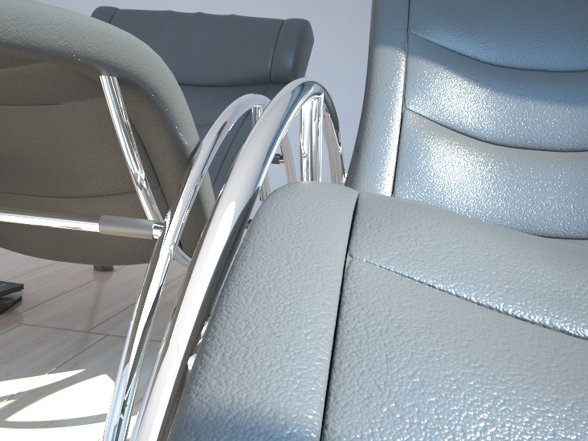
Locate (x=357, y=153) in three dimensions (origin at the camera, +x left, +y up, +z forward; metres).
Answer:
(-0.12, 0.12, 1.32)

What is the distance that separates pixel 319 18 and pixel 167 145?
2.99 m

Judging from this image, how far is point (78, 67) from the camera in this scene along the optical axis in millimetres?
911

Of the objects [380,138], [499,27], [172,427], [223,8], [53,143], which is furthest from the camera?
[223,8]

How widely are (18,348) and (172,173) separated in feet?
2.55

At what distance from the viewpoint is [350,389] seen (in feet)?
1.19

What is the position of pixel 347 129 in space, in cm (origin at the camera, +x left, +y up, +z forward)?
(-30, 52, 407)

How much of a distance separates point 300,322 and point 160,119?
821mm

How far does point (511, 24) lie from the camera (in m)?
1.51

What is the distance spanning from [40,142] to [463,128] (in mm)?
773

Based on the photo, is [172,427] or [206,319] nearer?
[172,427]

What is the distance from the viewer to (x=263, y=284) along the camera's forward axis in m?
0.43

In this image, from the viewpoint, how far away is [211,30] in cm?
233

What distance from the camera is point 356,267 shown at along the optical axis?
1.53ft

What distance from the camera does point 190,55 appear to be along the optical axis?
2.30 meters

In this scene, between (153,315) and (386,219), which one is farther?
(153,315)

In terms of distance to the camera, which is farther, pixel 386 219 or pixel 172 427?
pixel 386 219

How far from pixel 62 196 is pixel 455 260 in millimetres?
1066

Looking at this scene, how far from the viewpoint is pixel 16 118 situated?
118cm

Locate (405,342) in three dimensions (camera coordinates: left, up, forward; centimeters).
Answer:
(-6, -7, 39)

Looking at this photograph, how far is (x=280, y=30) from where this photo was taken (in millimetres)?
2289

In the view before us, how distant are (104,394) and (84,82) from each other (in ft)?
2.46

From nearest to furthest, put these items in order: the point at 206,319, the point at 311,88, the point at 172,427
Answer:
the point at 172,427
the point at 206,319
the point at 311,88
